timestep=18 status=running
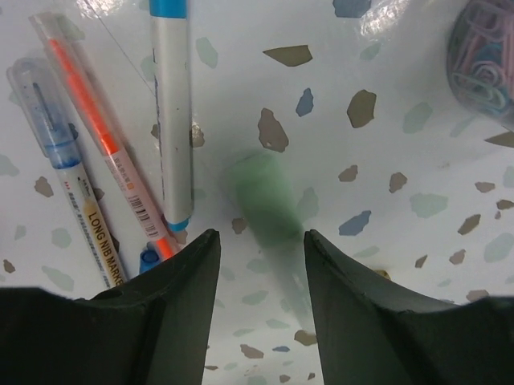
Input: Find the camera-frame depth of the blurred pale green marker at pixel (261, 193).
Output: Relative to the camera, the blurred pale green marker at pixel (261, 193) sits at a depth of 0.155 meters.
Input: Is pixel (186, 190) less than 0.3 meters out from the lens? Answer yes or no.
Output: yes
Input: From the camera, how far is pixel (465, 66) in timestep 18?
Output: The camera sees pixel (465, 66) in timestep 18 at a depth of 0.115 meters.
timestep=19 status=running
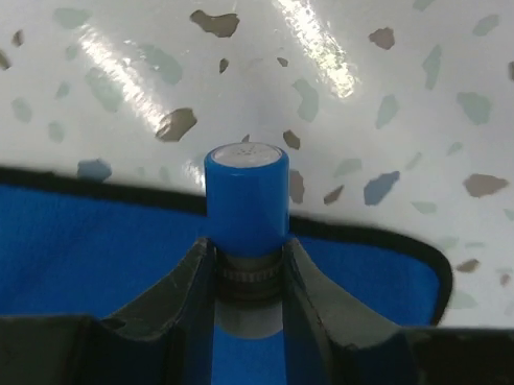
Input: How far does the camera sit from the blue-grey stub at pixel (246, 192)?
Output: The range from the camera to the blue-grey stub at pixel (246, 192) is 0.121 meters.
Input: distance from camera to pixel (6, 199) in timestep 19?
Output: In camera coordinates, pixel (6, 199) in timestep 19 has a depth of 0.191 meters.
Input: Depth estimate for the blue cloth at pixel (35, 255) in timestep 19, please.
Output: The distance between the lens and the blue cloth at pixel (35, 255) in timestep 19 is 0.203 meters.
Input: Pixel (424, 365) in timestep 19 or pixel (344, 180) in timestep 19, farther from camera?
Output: As for pixel (424, 365) in timestep 19 and pixel (344, 180) in timestep 19, the farther away is pixel (344, 180) in timestep 19.
